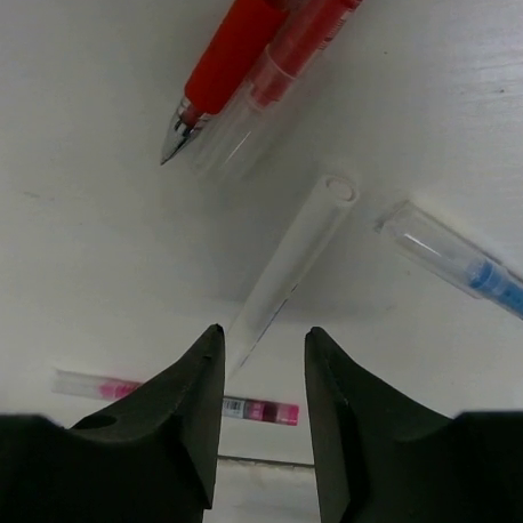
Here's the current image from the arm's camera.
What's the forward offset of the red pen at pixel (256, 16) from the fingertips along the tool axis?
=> 1.9 centimeters
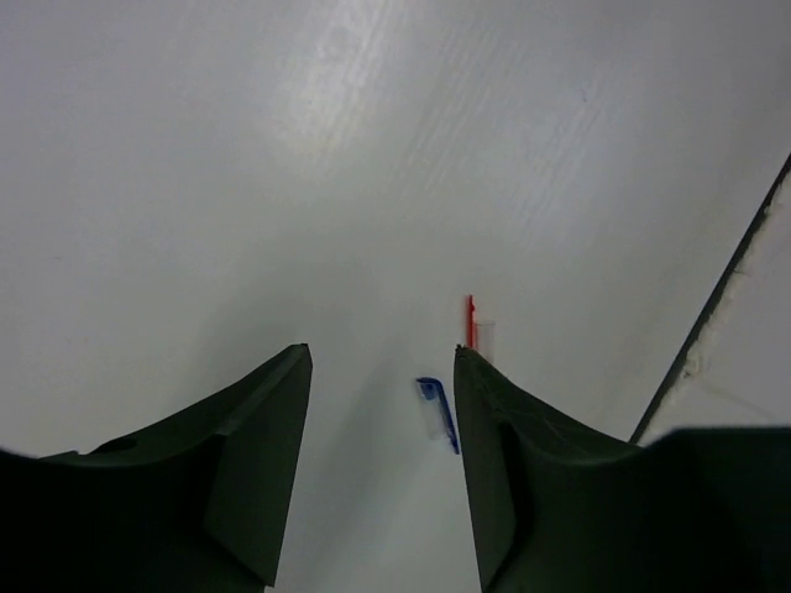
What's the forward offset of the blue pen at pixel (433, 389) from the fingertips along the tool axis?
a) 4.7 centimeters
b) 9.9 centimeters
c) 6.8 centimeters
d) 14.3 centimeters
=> a
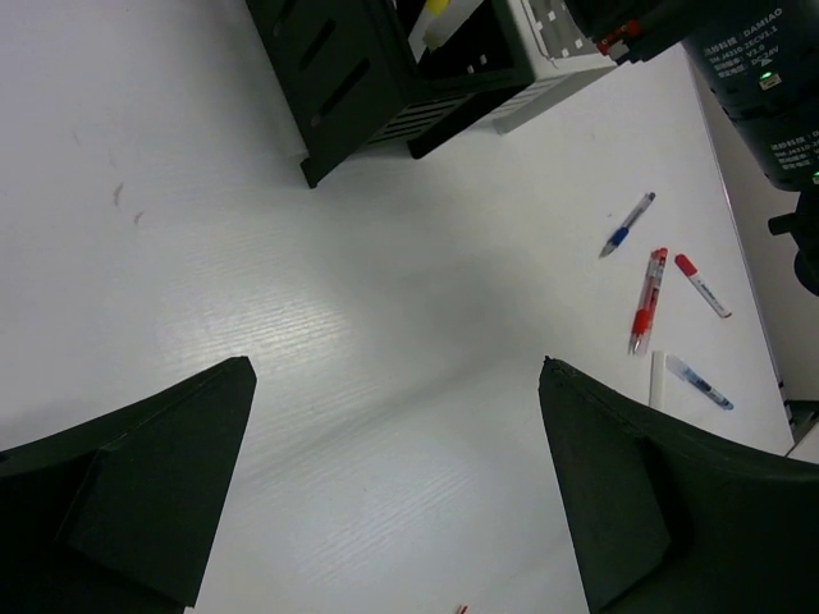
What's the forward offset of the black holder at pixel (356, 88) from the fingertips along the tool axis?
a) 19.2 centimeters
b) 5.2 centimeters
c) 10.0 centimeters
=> a
